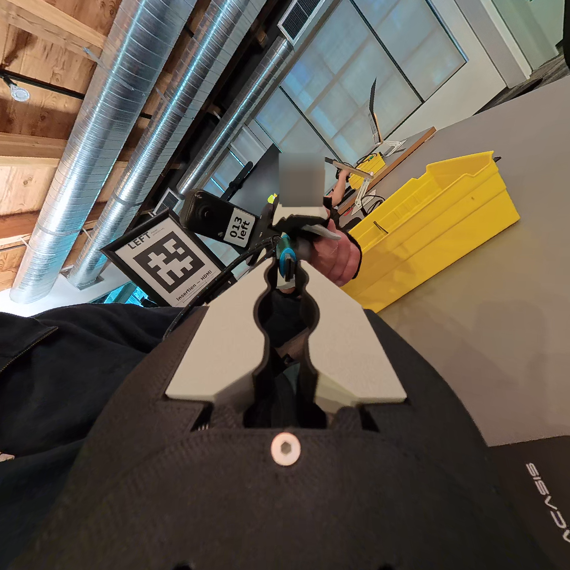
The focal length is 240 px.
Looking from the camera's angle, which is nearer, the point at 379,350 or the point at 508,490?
the point at 379,350

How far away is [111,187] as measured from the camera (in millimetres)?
3774

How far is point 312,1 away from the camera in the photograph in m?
3.142

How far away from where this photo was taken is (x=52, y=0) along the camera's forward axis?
1.893 metres

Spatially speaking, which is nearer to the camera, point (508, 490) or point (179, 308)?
point (508, 490)

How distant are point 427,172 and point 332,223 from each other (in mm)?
383

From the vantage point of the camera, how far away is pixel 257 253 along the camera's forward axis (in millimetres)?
246

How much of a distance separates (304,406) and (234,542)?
0.366m

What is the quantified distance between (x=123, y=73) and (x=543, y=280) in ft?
10.245

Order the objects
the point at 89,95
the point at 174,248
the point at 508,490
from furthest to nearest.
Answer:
the point at 89,95, the point at 174,248, the point at 508,490

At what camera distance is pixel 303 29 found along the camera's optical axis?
3.283 m

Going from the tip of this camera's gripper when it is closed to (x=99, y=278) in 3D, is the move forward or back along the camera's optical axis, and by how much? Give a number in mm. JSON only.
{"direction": "forward", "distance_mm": 4648}

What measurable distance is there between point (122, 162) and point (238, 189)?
1687 mm

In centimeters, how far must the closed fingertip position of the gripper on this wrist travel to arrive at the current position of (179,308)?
39.6

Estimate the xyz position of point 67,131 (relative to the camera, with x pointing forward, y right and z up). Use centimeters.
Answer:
(279.3, -253.9, 178.7)

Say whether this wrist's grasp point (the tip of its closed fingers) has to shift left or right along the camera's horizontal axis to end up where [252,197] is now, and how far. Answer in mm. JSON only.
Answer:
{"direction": "left", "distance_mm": 505}

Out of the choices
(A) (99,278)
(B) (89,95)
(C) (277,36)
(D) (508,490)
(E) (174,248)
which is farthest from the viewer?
(A) (99,278)

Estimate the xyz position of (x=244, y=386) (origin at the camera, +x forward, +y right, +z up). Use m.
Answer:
(0.068, -0.011, -0.029)

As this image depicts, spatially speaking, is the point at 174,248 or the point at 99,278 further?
the point at 99,278

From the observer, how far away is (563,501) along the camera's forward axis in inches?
4.85

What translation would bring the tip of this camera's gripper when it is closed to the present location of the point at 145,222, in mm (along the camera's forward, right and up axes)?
(606, -442, 183)

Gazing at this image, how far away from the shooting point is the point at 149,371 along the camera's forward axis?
69 mm

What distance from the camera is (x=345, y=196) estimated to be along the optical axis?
2116 millimetres

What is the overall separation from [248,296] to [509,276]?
316mm

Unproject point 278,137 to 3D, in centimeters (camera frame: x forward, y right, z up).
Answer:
(463.7, -13.5, 285.8)

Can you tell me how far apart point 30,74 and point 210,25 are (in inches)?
67.39

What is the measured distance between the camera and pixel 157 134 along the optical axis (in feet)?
9.751
